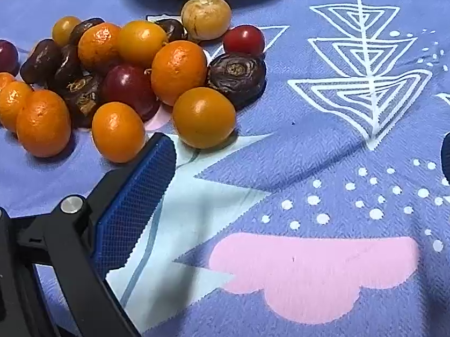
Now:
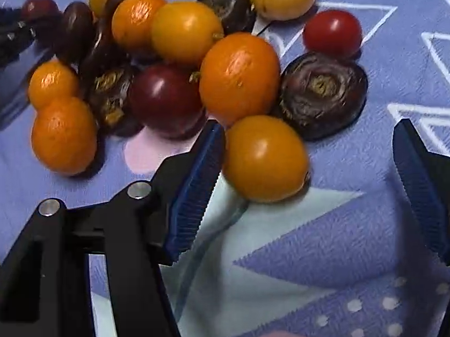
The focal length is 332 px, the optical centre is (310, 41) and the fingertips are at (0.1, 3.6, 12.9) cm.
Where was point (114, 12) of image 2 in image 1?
[80, 39]
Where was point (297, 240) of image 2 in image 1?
[235, 163]
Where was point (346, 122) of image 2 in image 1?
[256, 91]
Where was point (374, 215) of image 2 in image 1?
[287, 142]
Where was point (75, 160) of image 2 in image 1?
[55, 143]
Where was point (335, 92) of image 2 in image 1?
[244, 72]
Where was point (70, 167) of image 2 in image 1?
[51, 148]
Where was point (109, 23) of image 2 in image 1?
[75, 48]
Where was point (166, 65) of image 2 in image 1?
[127, 64]
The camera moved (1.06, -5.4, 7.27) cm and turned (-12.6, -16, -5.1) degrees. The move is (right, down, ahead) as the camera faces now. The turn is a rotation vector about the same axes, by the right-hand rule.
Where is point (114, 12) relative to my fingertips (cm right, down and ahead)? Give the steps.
Match in image 1: (80, 39)
Lens distortion: too large to triangulate
Depth ≈ 19.4 cm
Right of the camera ≈ -13.2 cm
Down from the camera ≈ -2.0 cm
Offset = (right, down, depth) − fingertips = (-13.2, -2.0, 19.4) − (0.1, 3.6, 12.9) = (-13.3, -5.6, 6.5) cm
Between the fingers? no
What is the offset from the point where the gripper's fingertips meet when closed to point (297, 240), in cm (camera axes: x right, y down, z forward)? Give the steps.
Match in image 1: (235, 163)
Lens distortion: too large to triangulate
Depth ≈ 11.2 cm
Right of the camera ≈ -0.5 cm
Down from the camera ≈ 7.7 cm
Offset = (right, down, depth) − fingertips = (-0.5, 7.7, 11.2) − (0.1, 3.6, 12.9) = (-0.6, 4.1, -1.7) cm
Between the fingers? no
